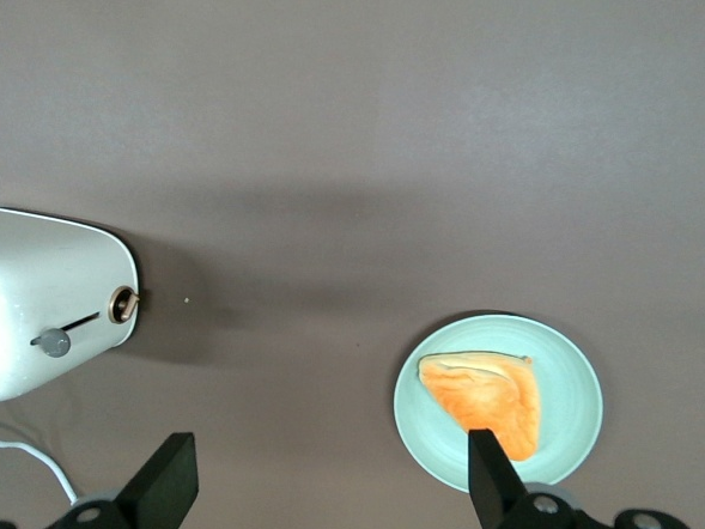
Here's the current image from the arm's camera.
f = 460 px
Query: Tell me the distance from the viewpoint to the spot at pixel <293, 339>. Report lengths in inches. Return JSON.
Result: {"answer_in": 19.5}
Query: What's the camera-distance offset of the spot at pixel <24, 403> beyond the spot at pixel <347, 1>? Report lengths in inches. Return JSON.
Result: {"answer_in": 6.6}
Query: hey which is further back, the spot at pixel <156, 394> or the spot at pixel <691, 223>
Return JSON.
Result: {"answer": "spot at pixel <156, 394>"}
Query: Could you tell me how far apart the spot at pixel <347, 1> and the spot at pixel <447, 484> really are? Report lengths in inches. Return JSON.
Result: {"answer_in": 19.0}
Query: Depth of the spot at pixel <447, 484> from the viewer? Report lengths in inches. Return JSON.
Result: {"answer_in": 18.8}
